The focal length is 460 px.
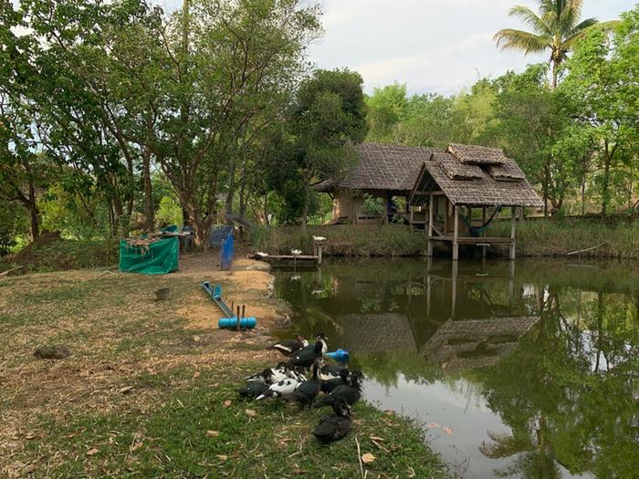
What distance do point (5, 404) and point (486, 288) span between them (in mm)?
12104

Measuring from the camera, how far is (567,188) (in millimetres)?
23922

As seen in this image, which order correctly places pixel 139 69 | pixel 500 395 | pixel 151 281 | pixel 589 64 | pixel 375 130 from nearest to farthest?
1. pixel 500 395
2. pixel 151 281
3. pixel 139 69
4. pixel 589 64
5. pixel 375 130

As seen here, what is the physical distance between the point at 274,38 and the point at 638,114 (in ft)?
53.8

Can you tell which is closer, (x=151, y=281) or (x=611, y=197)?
(x=151, y=281)

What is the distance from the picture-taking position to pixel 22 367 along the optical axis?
5.17 m

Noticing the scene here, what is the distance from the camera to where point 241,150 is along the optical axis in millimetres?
19500

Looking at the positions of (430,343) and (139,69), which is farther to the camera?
(139,69)

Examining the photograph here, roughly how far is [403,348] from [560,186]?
19.8 m

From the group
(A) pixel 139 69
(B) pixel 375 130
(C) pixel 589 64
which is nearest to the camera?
(A) pixel 139 69

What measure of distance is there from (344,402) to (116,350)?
130 inches

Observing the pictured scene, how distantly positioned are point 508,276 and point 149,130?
12.8m

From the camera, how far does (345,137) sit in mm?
19766

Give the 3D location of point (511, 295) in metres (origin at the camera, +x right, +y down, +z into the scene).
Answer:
(5.25, 1.52, 12.52)

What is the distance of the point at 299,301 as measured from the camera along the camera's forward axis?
11.2 meters

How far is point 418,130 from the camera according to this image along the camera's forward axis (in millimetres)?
30969

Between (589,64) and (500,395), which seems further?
(589,64)

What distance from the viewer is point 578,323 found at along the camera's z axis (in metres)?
9.60

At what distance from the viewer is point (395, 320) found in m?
9.78

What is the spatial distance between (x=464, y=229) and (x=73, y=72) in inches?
682

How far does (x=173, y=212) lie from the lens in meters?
31.0

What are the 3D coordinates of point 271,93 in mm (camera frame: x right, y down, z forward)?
(-1760, -5365, 16812)

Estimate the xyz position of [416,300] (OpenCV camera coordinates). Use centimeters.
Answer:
(250, 157, 1176)
